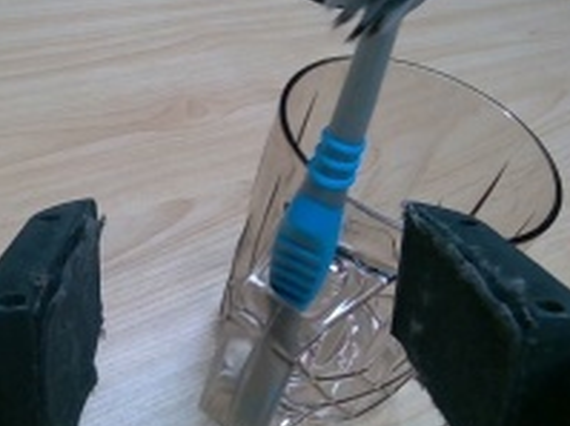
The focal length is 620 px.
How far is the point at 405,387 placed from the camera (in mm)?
241

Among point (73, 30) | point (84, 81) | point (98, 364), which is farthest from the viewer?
point (73, 30)

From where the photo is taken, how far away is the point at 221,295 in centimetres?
24.4

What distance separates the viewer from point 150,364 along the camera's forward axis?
0.214m

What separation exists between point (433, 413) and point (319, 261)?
134 mm

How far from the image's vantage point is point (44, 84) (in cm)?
30.3

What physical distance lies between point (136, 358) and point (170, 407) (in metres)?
0.022

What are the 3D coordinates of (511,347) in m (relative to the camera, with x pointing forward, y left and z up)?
(0.076, -0.025, -0.015)

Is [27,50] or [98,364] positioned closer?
[98,364]

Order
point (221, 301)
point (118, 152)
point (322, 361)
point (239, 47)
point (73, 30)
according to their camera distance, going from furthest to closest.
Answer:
point (239, 47) > point (73, 30) > point (118, 152) > point (221, 301) > point (322, 361)

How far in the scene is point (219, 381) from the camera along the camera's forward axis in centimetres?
18.9

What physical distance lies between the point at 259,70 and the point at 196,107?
5.9 centimetres

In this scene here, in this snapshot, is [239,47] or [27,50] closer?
[27,50]

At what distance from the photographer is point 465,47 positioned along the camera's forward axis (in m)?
0.457

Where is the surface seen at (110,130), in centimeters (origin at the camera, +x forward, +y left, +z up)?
(29.3, 8.5, 4.0)

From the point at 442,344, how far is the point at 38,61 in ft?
0.940

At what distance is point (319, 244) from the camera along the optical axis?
124 mm

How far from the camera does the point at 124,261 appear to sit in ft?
0.792

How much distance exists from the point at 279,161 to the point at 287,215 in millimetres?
40

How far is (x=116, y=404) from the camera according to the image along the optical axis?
200mm

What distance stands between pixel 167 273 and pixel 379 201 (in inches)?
3.37

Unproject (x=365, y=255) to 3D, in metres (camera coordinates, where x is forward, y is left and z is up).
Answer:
(0.154, -0.018, -0.010)

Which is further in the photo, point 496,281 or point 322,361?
point 322,361
